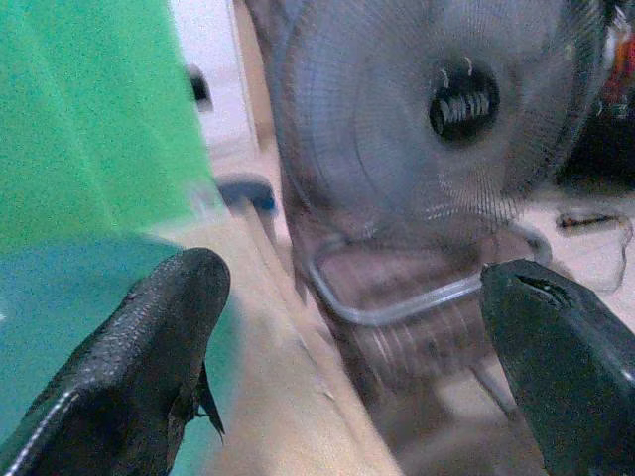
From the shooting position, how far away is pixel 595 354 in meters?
0.063

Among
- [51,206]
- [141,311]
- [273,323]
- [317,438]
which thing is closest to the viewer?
[141,311]

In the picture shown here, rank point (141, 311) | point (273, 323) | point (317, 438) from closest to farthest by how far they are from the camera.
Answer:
point (141, 311) < point (317, 438) < point (273, 323)

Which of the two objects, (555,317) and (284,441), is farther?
(284,441)

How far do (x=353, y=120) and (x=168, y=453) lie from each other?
36.8 centimetres

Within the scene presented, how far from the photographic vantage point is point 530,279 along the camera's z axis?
84 millimetres

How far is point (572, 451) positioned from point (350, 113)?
364 mm

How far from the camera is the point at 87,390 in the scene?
56 mm

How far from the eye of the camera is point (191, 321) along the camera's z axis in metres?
0.079

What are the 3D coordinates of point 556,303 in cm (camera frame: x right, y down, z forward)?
(4.4, 1.2, 7.5)

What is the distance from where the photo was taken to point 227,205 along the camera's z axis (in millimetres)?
342

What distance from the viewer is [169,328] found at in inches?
2.75

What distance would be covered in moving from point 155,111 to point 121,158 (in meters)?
0.044

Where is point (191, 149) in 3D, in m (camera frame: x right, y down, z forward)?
(-0.100, -0.069, 0.315)

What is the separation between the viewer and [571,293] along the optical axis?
0.076m

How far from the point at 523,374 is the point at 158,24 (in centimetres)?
29.0

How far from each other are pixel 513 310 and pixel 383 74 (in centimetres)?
34.4

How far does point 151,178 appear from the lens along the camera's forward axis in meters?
0.315

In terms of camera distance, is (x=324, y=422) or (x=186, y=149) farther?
(x=186, y=149)

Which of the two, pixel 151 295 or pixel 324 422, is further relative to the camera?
pixel 324 422

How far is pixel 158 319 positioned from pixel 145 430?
0.017 meters

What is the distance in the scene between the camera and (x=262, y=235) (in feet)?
0.997

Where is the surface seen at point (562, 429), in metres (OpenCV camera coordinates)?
(0.043, 0.034, 0.071)
